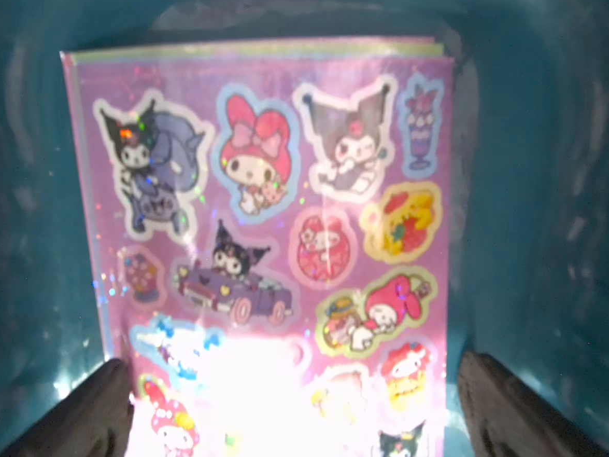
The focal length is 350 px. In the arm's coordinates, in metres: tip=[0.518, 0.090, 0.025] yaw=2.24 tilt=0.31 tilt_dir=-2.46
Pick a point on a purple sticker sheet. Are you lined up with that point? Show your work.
Purple sticker sheet: pixel (263, 172)
Going straight down, the gripper lands at: (299, 375)
Gap right in the image: about -0.008 m
Gap up in the image: about 0.053 m
Image right, in the arm's axes = (cos(yaw), sin(yaw)) = (cos(2.24), sin(2.24)) = (-0.620, 0.784)
Image up, in the arm's axes = (-sin(yaw), cos(yaw)) = (-0.784, -0.620)
Move = gap right * image right + gap up * image up = -0.008 * (-0.620, 0.784) + 0.053 * (-0.784, -0.620) = (-0.037, -0.039) m
Goal = tip + move = (0.518, 0.090) + (-0.037, -0.039) = (0.481, 0.051) m
Distance to move = sqrt((-0.037)^2 + (-0.039)^2) = 0.054 m
Lined up (within 0.02 m)? 0.054 >= 0.02, so no
